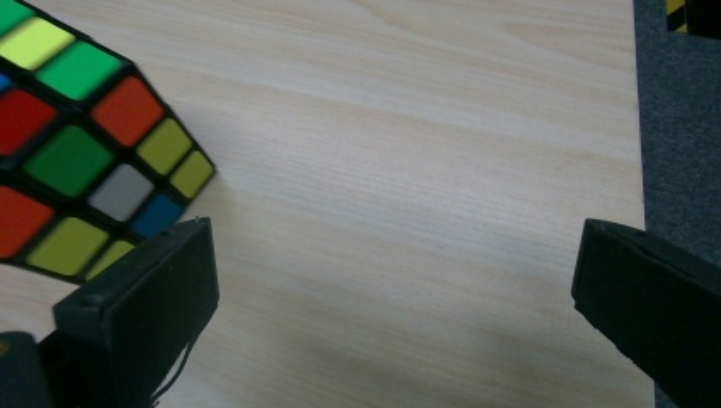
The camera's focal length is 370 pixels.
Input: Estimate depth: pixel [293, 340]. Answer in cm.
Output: approximately 11.3cm
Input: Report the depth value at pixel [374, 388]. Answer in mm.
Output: approximately 107mm
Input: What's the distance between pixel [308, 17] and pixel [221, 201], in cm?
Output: approximately 10.4cm
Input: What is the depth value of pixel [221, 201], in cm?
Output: approximately 13.6cm
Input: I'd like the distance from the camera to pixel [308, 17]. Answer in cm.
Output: approximately 18.1cm
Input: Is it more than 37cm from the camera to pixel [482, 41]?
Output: no
